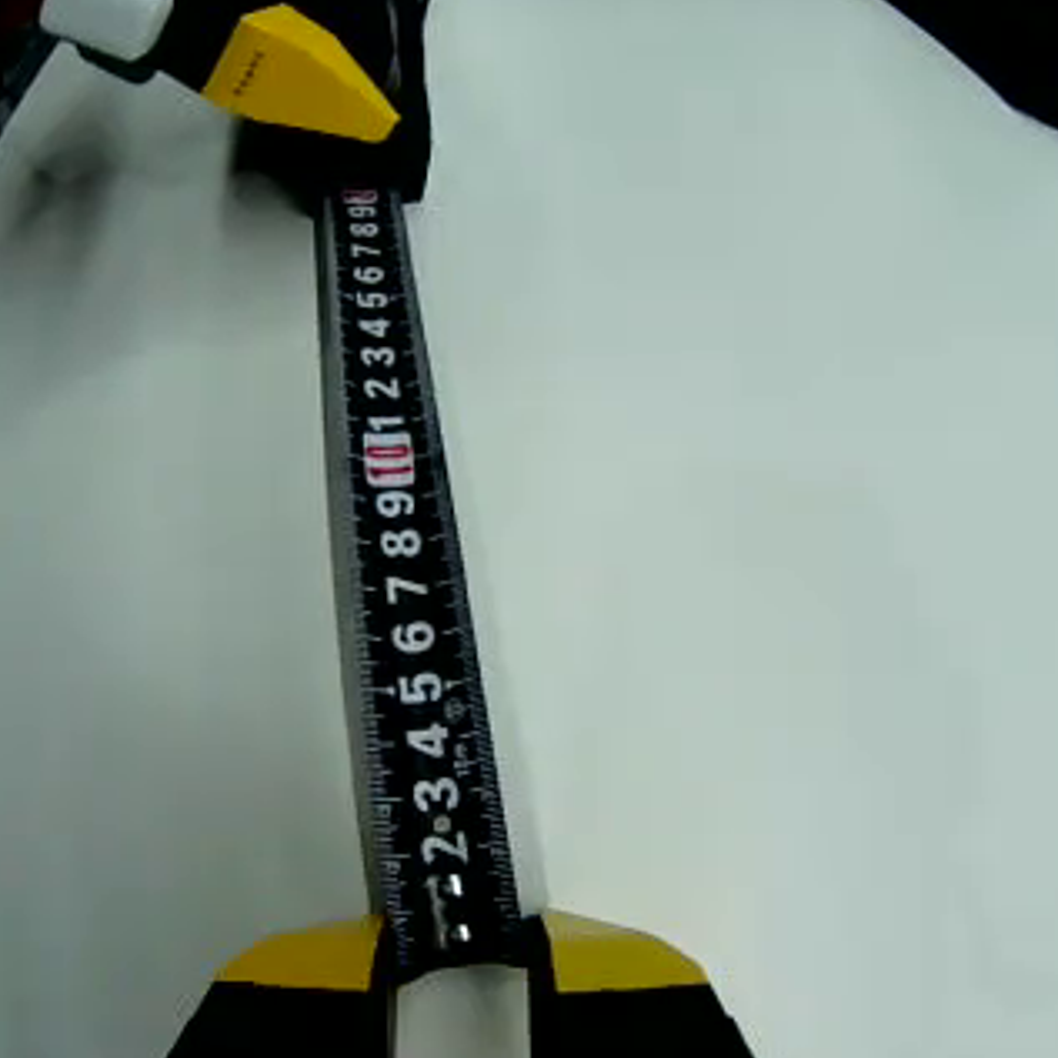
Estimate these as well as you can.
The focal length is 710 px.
How wide is the black tape measure located at (425, 749) from the gripper's point of view?

About 2.4 cm.

